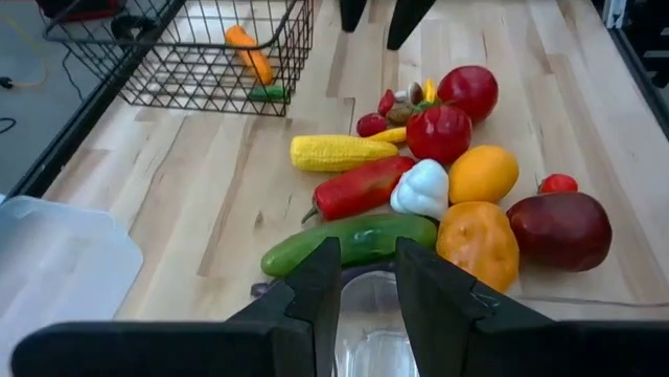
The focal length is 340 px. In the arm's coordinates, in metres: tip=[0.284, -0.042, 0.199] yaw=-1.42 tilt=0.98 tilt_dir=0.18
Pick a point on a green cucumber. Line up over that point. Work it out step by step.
Green cucumber: pixel (368, 234)
Going straight down, the gripper lands at: (362, 364)
Error right in the picture ≈ 0.009 m
Error up in the picture ≈ 0.100 m
Picture right, in the arm's axes = (cos(yaw), sin(yaw)) = (cos(-1.42), sin(-1.42)) = (0.150, -0.989)
Picture up, in the arm's axes = (-sin(yaw), cos(yaw)) = (0.989, 0.150)
Move = error right * picture right + error up * picture up = 0.009 * (0.150, -0.989) + 0.100 * (0.989, 0.150) = (0.100, 0.006) m
Goal = tip + move = (0.284, -0.042) + (0.100, 0.006) = (0.384, -0.036) m
Length of the move = sqrt(0.100^2 + 0.006^2) = 0.100 m
Lined up already (within 0.02 m)? 0.100 >= 0.02, so no
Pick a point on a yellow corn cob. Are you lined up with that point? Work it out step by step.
Yellow corn cob: pixel (321, 152)
Going straight down, the gripper lands at: (362, 364)
Error right in the picture ≈ -0.035 m
Error up in the picture ≈ 0.202 m
Picture right, in the arm's axes = (cos(yaw), sin(yaw)) = (cos(-1.42), sin(-1.42)) = (0.150, -0.989)
Picture up, in the arm's axes = (-sin(yaw), cos(yaw)) = (0.989, 0.150)
Move = error right * picture right + error up * picture up = -0.035 * (0.150, -0.989) + 0.202 * (0.989, 0.150) = (0.195, 0.065) m
Goal = tip + move = (0.284, -0.042) + (0.195, 0.065) = (0.479, 0.023) m
Length of the move = sqrt(0.195^2 + 0.065^2) = 0.206 m
Lined up (within 0.02 m)? 0.206 >= 0.02, so no
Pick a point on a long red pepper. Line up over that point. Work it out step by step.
Long red pepper: pixel (356, 192)
Going straight down, the gripper lands at: (362, 364)
Error right in the picture ≈ 0.001 m
Error up in the picture ≈ 0.152 m
Picture right, in the arm's axes = (cos(yaw), sin(yaw)) = (cos(-1.42), sin(-1.42)) = (0.150, -0.989)
Picture up, in the arm's axes = (-sin(yaw), cos(yaw)) = (0.989, 0.150)
Move = error right * picture right + error up * picture up = 0.001 * (0.150, -0.989) + 0.152 * (0.989, 0.150) = (0.150, 0.022) m
Goal = tip + move = (0.284, -0.042) + (0.150, 0.022) = (0.434, -0.020) m
Length of the move = sqrt(0.150^2 + 0.022^2) = 0.152 m
Lined up already (within 0.02 m)? 0.152 >= 0.02, so no
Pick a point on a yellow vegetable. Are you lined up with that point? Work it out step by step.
Yellow vegetable: pixel (484, 169)
Going straight down, the gripper lands at: (362, 364)
Error right in the picture ≈ 0.121 m
Error up in the picture ≈ 0.155 m
Picture right, in the arm's axes = (cos(yaw), sin(yaw)) = (cos(-1.42), sin(-1.42)) = (0.150, -0.989)
Picture up, in the arm's axes = (-sin(yaw), cos(yaw)) = (0.989, 0.150)
Move = error right * picture right + error up * picture up = 0.121 * (0.150, -0.989) + 0.155 * (0.989, 0.150) = (0.171, -0.096) m
Goal = tip + move = (0.284, -0.042) + (0.171, -0.096) = (0.455, -0.138) m
Length of the move = sqrt(0.171^2 + (-0.096)^2) = 0.196 m
Lined up (within 0.02 m)? 0.196 >= 0.02, so no
